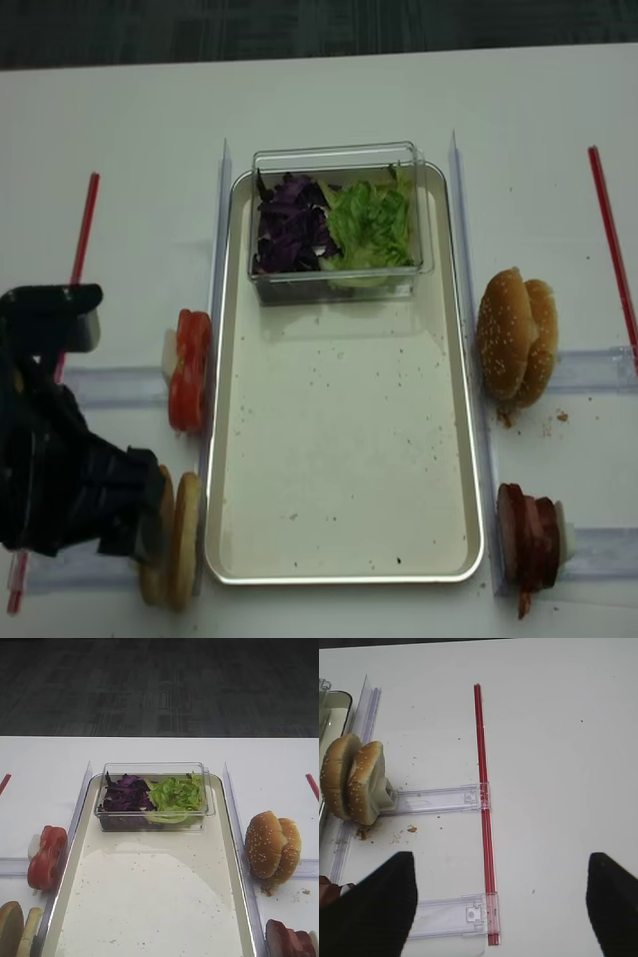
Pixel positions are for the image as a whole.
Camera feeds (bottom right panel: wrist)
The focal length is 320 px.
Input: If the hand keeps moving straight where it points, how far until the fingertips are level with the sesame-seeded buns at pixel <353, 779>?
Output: 0.166 metres
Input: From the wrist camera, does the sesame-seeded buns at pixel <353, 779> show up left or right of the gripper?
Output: left
